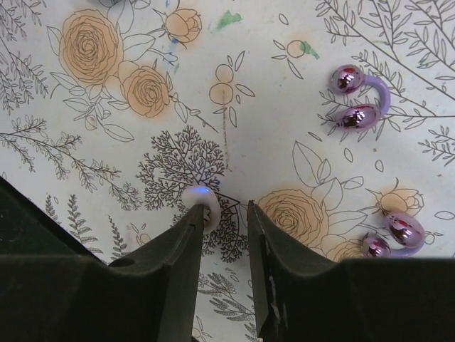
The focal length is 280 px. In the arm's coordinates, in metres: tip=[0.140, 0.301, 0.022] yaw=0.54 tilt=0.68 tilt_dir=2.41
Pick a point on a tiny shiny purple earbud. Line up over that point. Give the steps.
Tiny shiny purple earbud: at (348, 78)
Going straight down, the gripper lands at: (229, 204)
Offset right in the image ≈ 0.056 m
Offset up in the image ≈ 0.066 m
Image right, in the arm's axes = (cos(yaw), sin(yaw)) = (cos(0.54), sin(0.54)) = (0.858, 0.514)
Image up, in the arm's axes = (-sin(yaw), cos(yaw)) = (-0.514, 0.858)
Move = offset right × image right + offset up × image up = 0.056 × (0.858, 0.514) + 0.066 × (-0.514, 0.858) = (0.014, 0.085) m
Target = tip + move = (0.140, 0.301) + (0.014, 0.085) = (0.154, 0.386) m
Length of the move = √(0.014² + 0.085²) = 0.086 m
Already lined up (within 0.02 m)? 0.086 ≥ 0.02, so no
